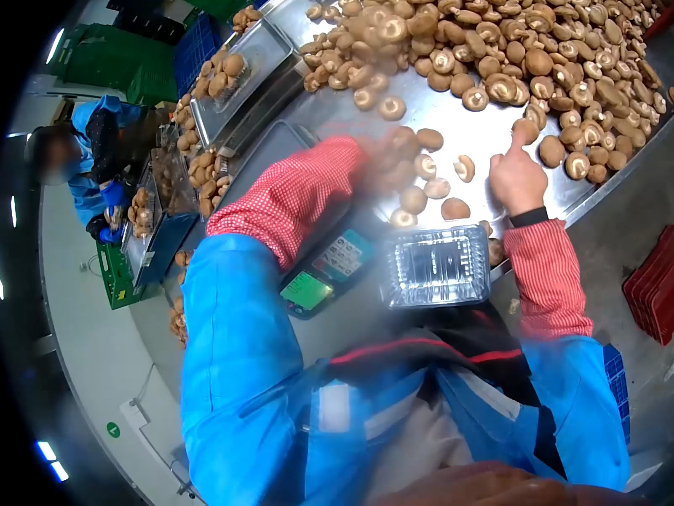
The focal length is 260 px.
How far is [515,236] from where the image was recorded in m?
0.285

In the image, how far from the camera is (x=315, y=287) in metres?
0.554

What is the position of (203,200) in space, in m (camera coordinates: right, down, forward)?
(-0.386, -0.145, 0.658)

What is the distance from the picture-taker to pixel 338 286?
1.832ft

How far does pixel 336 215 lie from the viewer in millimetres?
403

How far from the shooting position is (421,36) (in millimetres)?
340

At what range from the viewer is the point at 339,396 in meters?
0.182

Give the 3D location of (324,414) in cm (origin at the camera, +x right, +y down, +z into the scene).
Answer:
(-1.5, 12.1, 16.9)

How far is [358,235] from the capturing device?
478 millimetres

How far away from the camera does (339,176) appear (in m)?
0.338

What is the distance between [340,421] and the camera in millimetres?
161
